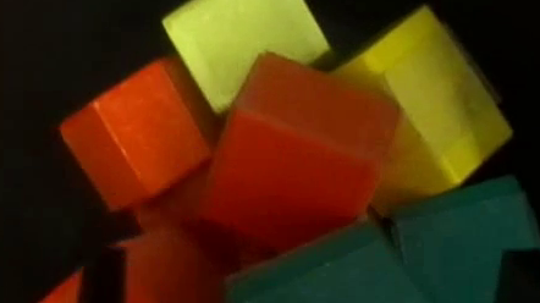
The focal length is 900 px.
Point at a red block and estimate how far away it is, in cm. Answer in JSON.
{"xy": [309, 127], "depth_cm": 20.1}
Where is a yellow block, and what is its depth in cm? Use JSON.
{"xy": [243, 20], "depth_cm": 22.6}
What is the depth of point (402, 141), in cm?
22.3
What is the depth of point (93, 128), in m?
0.23
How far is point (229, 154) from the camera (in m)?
0.21
